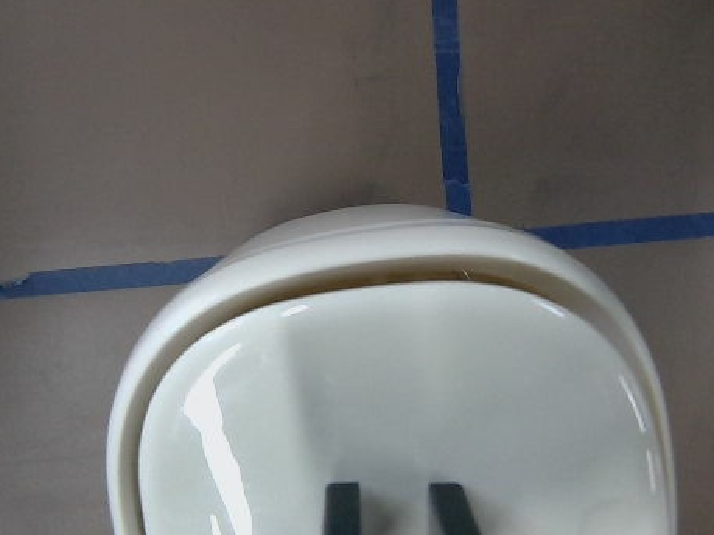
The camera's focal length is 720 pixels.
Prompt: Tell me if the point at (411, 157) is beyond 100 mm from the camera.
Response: Yes.

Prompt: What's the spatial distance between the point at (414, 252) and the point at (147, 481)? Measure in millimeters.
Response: My estimate is 80 mm.

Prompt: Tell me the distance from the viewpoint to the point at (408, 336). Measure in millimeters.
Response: Depth: 155 mm.

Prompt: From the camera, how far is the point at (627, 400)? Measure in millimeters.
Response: Roughly 159 mm from the viewpoint.

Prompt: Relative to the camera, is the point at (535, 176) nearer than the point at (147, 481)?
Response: No.

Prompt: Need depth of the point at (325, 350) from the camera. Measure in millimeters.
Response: About 156 mm from the camera.

